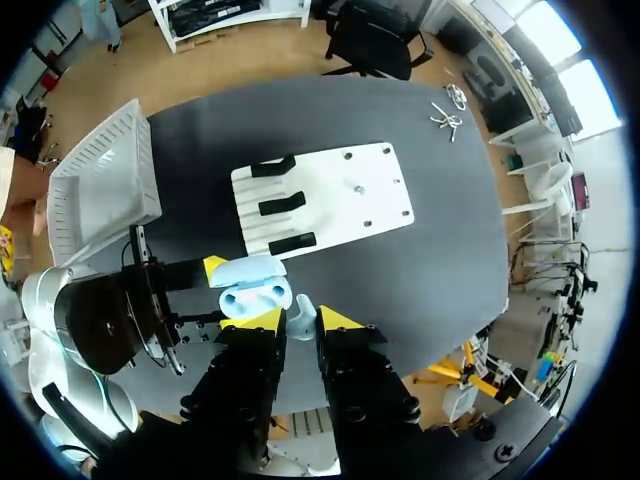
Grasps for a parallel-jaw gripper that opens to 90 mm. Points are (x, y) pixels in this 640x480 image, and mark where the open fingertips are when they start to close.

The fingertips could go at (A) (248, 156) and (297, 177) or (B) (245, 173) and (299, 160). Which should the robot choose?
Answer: B

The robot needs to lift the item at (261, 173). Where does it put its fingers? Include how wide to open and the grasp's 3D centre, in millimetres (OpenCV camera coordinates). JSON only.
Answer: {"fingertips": [[270, 159], [276, 182]], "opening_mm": 41, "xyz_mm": [-55, -98, 322]}

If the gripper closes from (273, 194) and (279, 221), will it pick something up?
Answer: Yes

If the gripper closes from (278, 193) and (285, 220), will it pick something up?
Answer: Yes

